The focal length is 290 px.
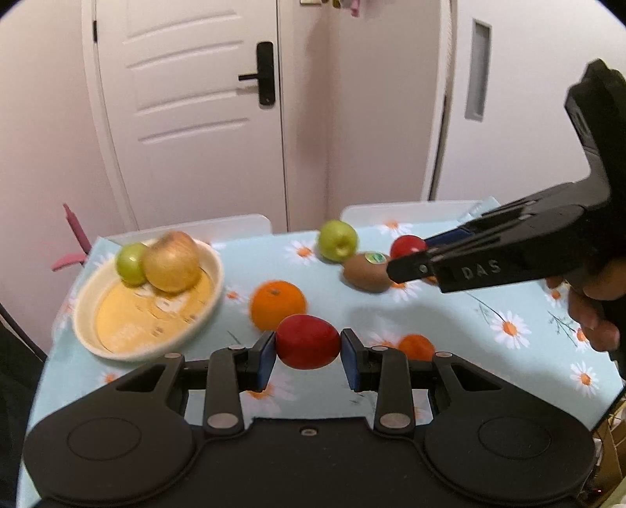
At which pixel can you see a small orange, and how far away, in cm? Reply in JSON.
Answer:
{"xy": [417, 346], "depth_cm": 24.2}

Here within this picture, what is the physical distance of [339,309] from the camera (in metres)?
0.320

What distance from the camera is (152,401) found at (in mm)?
64

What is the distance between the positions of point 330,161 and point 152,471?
4.118 feet

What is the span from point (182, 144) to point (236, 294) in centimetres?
103.0

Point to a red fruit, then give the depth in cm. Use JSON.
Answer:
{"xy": [308, 342], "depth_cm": 13.4}

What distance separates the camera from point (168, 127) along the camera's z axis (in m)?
1.010

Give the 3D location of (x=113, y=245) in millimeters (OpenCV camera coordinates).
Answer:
(-297, -37, 369)

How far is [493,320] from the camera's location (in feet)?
0.973

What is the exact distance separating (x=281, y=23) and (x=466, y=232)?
113.7 cm

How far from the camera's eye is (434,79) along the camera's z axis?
0.375 meters

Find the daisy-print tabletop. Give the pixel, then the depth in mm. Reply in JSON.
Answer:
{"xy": [509, 313], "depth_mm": 303}

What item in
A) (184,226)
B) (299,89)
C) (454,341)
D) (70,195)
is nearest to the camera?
(454,341)

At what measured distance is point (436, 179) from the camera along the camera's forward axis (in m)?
0.503

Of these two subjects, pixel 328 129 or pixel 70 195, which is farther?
pixel 328 129

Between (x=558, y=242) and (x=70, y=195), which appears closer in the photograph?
(x=558, y=242)

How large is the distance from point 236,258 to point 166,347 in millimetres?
174

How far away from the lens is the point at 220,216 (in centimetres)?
132.9

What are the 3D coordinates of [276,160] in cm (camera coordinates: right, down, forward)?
(-14.9, -48.0, 120.3)

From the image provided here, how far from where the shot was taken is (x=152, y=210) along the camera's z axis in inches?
48.38
